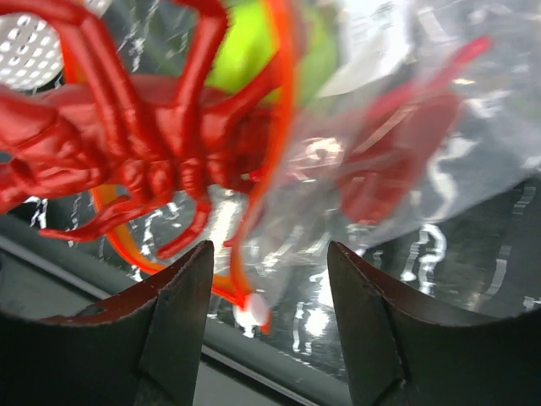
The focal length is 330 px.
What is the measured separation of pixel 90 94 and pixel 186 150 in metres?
0.038

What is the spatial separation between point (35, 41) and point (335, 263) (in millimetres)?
332

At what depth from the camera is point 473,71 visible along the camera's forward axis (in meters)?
0.218

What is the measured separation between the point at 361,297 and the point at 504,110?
0.648ft

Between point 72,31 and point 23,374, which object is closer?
point 23,374

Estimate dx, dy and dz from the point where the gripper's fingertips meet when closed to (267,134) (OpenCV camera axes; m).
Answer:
(-0.001, -0.050, -0.009)

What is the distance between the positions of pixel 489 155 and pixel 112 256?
0.317 meters

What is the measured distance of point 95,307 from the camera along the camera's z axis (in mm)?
78

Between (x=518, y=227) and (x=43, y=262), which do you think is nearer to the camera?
(x=518, y=227)

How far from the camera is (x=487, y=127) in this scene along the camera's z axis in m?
0.220

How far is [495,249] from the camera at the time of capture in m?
0.227

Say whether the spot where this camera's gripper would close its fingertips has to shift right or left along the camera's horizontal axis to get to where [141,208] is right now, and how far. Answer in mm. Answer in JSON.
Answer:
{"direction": "left", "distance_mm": 61}

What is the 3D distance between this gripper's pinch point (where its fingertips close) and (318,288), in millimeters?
126

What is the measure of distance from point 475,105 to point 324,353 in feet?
0.703

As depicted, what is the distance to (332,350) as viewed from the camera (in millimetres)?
263

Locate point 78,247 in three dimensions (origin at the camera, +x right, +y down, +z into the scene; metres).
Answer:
(-0.188, 0.039, 0.314)

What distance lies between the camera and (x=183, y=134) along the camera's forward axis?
0.123m

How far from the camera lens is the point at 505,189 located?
0.727 ft

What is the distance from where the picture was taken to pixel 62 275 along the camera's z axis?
32.4cm

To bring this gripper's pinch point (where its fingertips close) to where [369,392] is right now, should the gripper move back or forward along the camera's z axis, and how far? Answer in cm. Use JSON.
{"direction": "back", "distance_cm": 6.1}

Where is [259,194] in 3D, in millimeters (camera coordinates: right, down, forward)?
(-6, -5, 153)

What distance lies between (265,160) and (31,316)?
1.101 ft

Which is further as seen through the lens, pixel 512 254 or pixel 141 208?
pixel 512 254

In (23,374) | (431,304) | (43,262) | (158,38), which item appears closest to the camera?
(23,374)

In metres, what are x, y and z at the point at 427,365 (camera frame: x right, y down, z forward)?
(0.026, 0.027, 0.056)

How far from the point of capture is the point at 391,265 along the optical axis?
0.804 ft

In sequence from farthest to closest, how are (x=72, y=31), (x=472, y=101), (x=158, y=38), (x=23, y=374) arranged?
(x=158, y=38) > (x=472, y=101) > (x=72, y=31) > (x=23, y=374)
